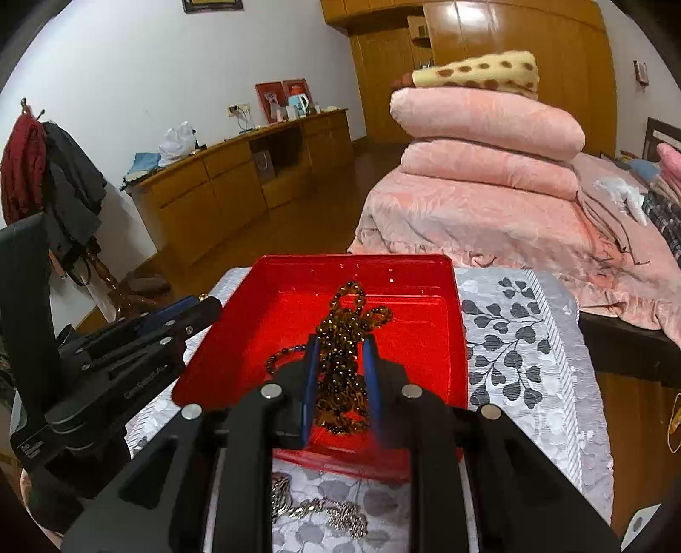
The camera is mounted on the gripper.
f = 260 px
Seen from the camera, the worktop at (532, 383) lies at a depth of 20 centimetres.
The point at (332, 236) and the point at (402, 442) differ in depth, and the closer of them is the point at (402, 442).
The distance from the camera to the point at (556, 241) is 49 centimetres.
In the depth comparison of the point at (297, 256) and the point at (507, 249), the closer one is the point at (297, 256).
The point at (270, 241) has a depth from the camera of 156 centimetres.
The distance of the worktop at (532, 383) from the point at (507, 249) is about 48 centimetres.
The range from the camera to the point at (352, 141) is 335 centimetres.
